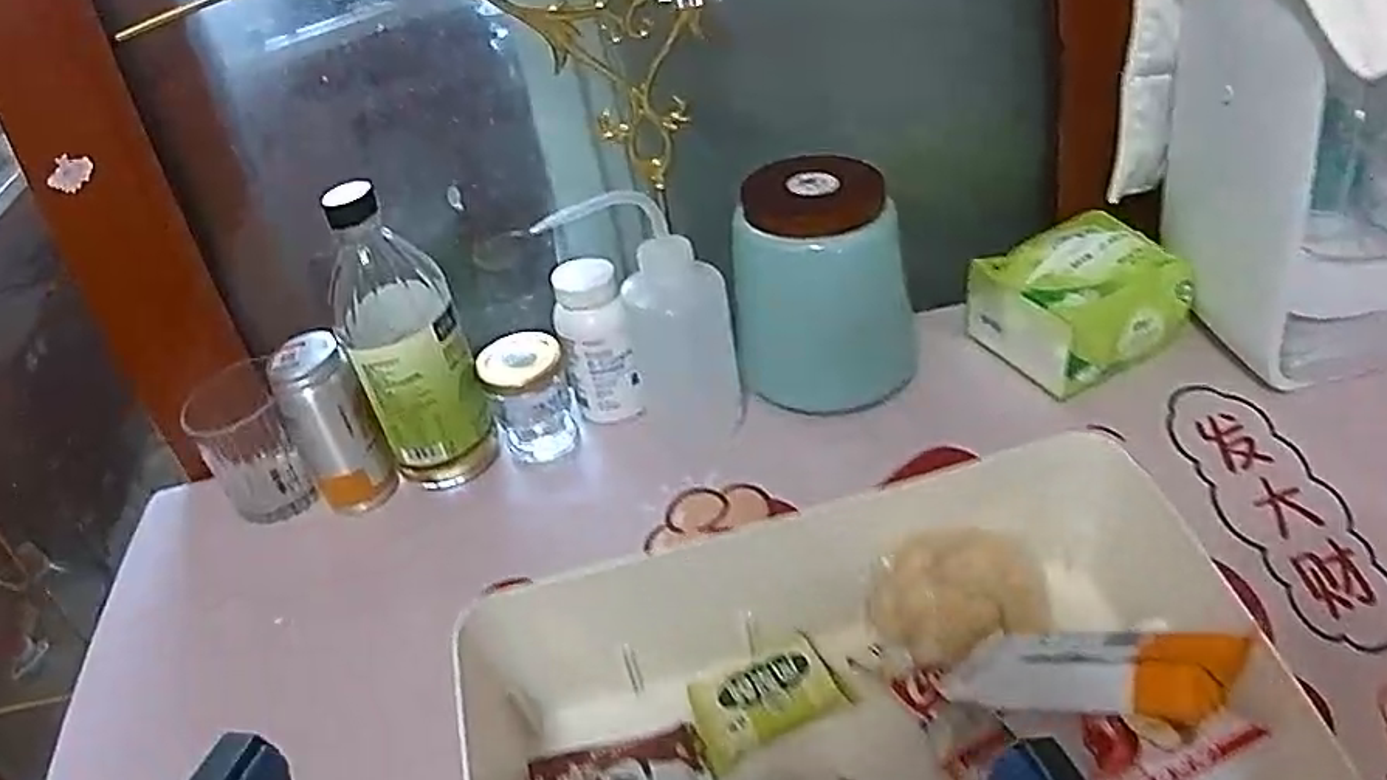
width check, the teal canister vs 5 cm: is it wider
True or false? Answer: true
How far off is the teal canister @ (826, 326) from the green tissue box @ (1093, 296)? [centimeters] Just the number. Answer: 17.2
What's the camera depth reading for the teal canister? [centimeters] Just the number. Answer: 54.4
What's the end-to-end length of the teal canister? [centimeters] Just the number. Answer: 15.7
